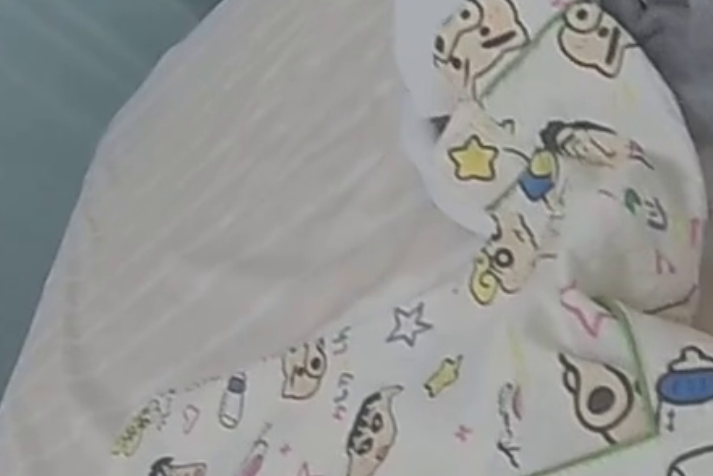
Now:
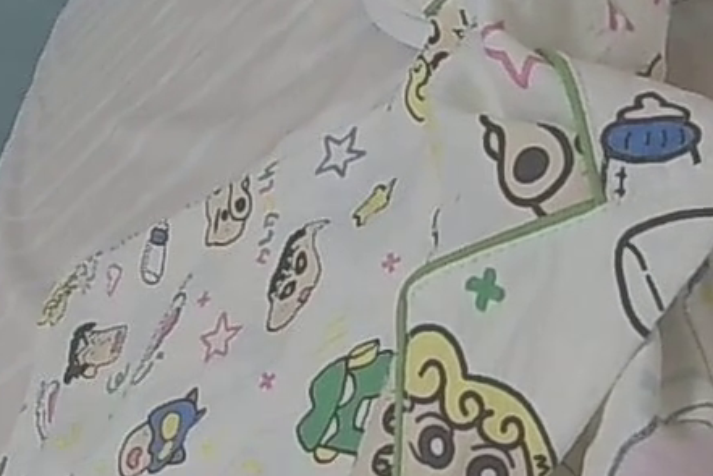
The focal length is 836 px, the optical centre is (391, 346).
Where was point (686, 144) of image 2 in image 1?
out of view
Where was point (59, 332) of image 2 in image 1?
[134, 464]
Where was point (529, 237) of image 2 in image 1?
[601, 459]
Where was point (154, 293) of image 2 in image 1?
[233, 438]
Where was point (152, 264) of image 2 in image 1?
[230, 410]
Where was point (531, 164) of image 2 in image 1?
[600, 399]
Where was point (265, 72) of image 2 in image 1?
[329, 232]
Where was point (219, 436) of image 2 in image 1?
out of view
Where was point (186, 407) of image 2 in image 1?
out of view
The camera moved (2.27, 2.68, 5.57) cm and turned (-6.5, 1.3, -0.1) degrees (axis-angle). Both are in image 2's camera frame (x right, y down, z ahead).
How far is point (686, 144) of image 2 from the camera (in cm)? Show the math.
In image 1: out of view, so can't triangulate
Estimated depth ≈ 15.6 cm
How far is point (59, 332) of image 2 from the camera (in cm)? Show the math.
In image 1: (134, 464)
Lens distortion: too large to triangulate
Estimated depth ≈ 53.9 cm
